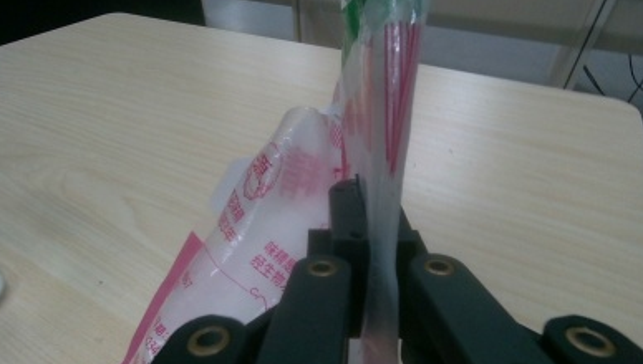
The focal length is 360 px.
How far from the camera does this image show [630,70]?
1221 mm

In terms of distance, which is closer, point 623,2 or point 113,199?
point 113,199

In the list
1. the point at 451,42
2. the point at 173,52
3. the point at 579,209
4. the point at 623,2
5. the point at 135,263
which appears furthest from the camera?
the point at 451,42

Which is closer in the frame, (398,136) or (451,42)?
(398,136)

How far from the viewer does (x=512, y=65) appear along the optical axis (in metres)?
1.780

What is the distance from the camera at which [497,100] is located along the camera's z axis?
38.3 centimetres

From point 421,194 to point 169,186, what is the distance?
0.197 meters

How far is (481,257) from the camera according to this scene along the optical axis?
0.229 metres

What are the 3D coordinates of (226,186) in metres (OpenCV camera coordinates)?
(-0.075, 0.003, 0.285)

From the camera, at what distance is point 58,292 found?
0.216m

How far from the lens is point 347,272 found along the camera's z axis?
0.226 feet

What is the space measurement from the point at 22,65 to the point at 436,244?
1.835ft

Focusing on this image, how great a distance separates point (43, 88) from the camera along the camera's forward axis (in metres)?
0.424

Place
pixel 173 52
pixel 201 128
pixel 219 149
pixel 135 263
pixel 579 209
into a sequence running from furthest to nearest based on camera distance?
pixel 173 52 > pixel 201 128 > pixel 219 149 > pixel 579 209 > pixel 135 263

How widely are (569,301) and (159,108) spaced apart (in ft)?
1.273

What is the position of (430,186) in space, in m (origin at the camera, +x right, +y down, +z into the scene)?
(0.085, 0.003, 0.281)

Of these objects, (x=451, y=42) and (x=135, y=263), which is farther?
(x=451, y=42)

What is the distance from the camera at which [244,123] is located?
1.165 feet

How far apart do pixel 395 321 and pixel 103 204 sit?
269 millimetres

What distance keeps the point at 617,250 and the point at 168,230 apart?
0.985ft

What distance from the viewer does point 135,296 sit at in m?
0.212

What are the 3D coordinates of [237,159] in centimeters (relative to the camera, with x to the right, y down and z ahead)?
(-7.2, -1.9, 31.1)

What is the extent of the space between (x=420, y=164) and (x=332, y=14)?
177.6 centimetres
